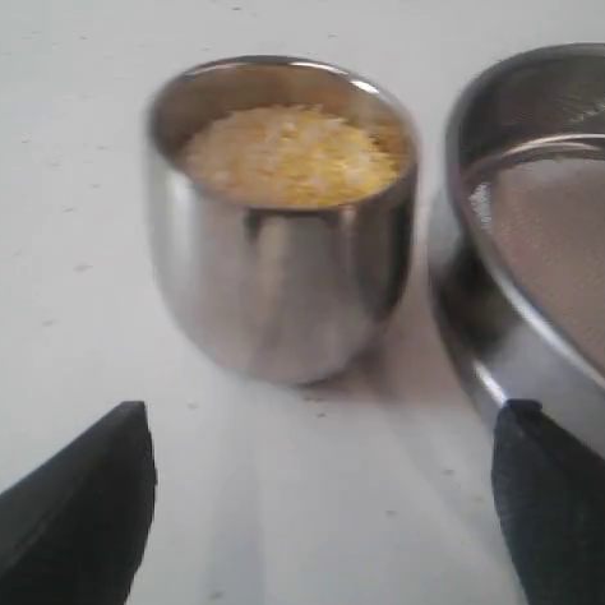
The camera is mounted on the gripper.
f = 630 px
Test item: indicate whether the sieve @ x=577, y=241 is located left or right of the gripper. Reply in plain English.
With the gripper as reference, the sieve @ x=577, y=241 sits to the right.
Along the approach direction, how far must the gripper still advance to reach the sieve @ x=577, y=241? Reply in plain English.
In the gripper's forward direction, the gap from the tips to the sieve @ x=577, y=241 measures 12.8 centimeters.
